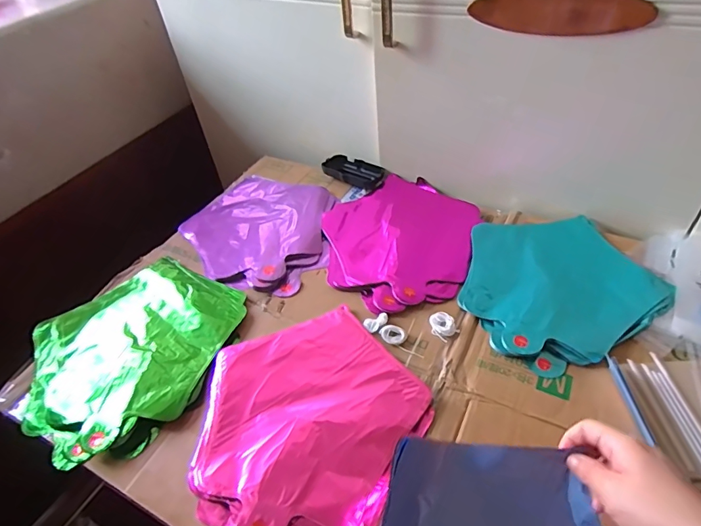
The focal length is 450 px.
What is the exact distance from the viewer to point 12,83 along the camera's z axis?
0.789 metres

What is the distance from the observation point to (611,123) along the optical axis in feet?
2.095

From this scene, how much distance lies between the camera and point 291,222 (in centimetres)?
70.6

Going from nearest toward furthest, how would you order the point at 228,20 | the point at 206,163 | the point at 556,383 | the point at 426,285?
the point at 556,383, the point at 426,285, the point at 228,20, the point at 206,163

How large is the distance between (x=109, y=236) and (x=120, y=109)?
298 millimetres

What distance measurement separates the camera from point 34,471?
120.0 centimetres

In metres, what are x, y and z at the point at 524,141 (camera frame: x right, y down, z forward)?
(0.265, -0.185, 0.683)

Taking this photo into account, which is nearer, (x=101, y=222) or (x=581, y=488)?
(x=581, y=488)

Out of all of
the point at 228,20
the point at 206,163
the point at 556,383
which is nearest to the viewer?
the point at 556,383

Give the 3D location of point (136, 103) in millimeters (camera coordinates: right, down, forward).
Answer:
(-505, -377, 1054)

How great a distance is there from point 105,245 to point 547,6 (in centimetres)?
103.2

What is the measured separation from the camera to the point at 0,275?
919 mm

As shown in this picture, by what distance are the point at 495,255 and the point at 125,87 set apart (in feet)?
2.905

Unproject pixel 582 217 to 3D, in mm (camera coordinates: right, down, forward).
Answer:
(345, -67, 668)

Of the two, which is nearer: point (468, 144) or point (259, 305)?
point (259, 305)

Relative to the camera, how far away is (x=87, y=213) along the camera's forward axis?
3.299 ft

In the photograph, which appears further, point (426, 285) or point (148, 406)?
point (426, 285)

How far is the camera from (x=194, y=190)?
117.6 cm

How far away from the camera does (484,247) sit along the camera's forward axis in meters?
0.629

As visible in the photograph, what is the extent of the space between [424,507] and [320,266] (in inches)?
14.49

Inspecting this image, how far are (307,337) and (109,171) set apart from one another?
2.422 ft

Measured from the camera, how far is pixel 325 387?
19.62 inches

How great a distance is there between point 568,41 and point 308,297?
0.495 meters
